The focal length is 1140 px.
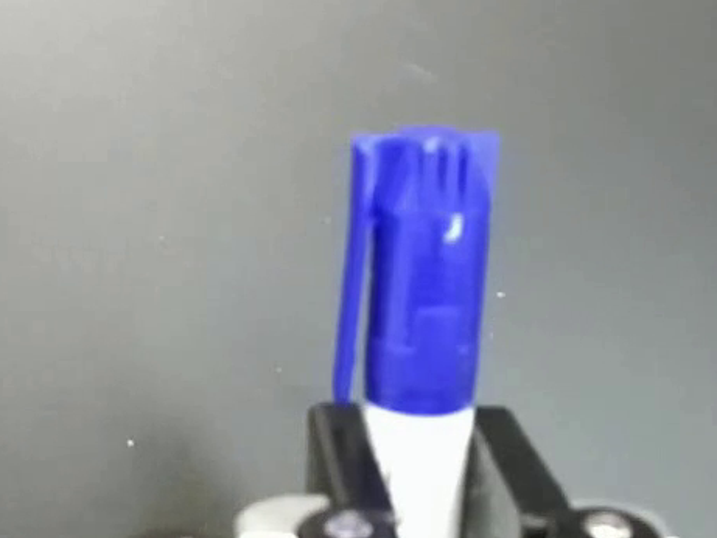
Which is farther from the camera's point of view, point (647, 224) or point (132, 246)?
point (647, 224)

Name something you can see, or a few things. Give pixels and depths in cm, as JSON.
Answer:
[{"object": "marker", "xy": [428, 271], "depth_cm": 16.3}]

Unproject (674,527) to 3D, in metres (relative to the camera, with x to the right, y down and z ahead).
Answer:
(0.085, 0.071, 0.319)

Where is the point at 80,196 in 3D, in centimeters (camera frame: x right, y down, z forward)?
(-7.3, -1.9, 29.5)

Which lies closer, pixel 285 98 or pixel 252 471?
pixel 252 471

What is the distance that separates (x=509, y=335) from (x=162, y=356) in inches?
3.73

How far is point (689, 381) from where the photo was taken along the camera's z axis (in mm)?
328

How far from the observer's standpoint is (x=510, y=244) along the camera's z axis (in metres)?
0.322

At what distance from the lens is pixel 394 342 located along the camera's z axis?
164 mm

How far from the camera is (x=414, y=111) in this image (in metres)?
0.322

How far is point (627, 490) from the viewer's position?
318mm

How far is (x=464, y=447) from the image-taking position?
0.547 ft

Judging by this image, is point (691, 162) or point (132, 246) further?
point (691, 162)

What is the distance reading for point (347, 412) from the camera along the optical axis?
0.163 metres

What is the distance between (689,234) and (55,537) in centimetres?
19.3

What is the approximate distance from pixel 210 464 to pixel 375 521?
168mm

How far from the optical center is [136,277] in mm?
295

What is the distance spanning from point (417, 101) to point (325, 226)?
4.4cm
